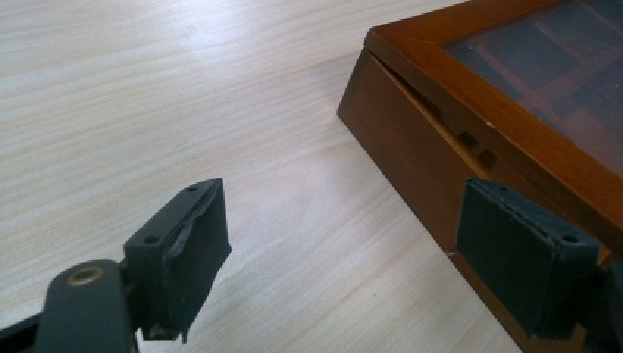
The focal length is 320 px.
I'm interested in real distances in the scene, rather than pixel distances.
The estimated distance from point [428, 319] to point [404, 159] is 3.1 inches.
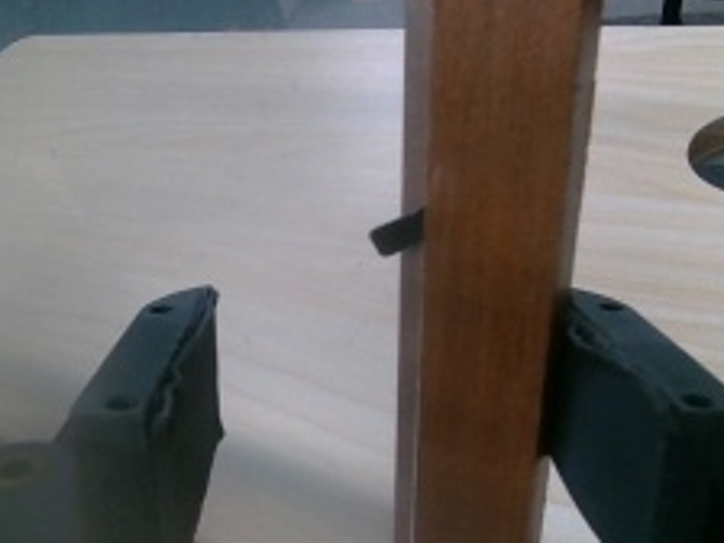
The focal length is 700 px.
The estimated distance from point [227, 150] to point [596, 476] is 2.6 inches.
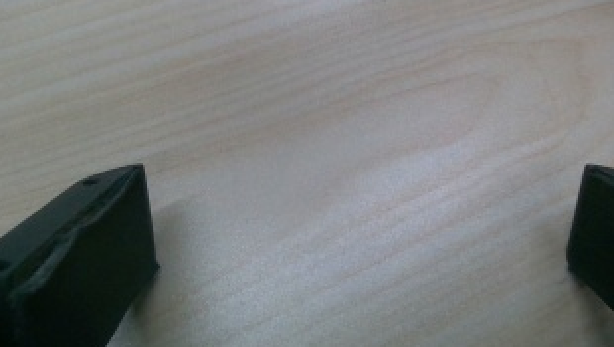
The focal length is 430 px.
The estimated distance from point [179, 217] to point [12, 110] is 2.3 inches.
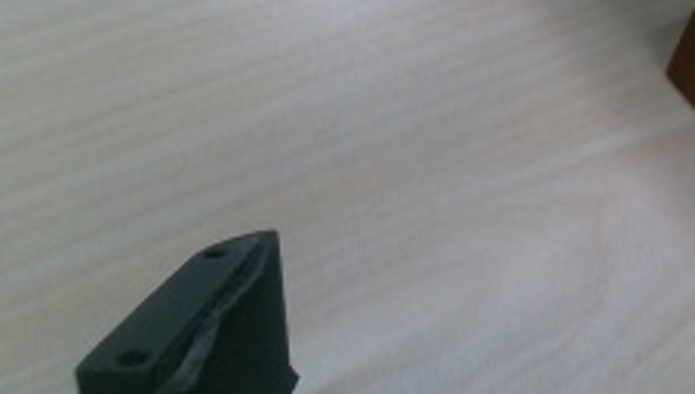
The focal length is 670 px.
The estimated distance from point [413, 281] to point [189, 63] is 3.3 inches.
